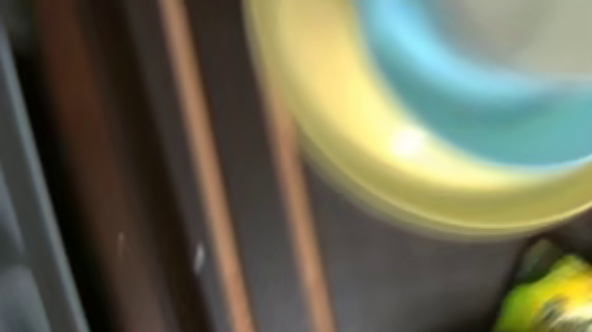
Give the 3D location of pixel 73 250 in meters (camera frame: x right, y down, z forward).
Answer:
(-0.084, 0.034, 0.261)

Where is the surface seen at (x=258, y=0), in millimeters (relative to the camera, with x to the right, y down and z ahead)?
(-12, -61, 249)

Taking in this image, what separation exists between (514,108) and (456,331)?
9.7 centimetres

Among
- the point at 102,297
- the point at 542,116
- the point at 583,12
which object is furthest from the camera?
the point at 102,297

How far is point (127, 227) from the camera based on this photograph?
26.0 cm

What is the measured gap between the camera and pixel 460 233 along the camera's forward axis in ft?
0.853

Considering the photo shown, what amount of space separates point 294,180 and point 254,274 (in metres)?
0.041

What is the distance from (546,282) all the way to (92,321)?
0.186 meters

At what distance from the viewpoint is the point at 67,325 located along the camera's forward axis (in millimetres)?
220

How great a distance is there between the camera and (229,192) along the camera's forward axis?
259 mm

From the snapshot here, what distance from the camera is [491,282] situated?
0.261m

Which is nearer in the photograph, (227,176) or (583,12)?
(583,12)

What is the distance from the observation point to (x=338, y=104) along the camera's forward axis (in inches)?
9.66

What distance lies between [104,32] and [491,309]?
0.189 meters

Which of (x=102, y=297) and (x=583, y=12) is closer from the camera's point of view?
(x=583, y=12)

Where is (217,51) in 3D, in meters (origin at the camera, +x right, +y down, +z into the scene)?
(-0.028, -0.043, 0.256)

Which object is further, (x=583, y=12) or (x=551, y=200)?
(x=551, y=200)

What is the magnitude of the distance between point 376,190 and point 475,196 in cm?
4.3

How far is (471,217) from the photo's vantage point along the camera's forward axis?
0.826ft

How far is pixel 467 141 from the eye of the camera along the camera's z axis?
9.31 inches

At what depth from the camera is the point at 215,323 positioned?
0.262m

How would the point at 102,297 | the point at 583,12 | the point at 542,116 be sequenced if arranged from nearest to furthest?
1. the point at 583,12
2. the point at 542,116
3. the point at 102,297

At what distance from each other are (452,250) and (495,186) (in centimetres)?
3.3
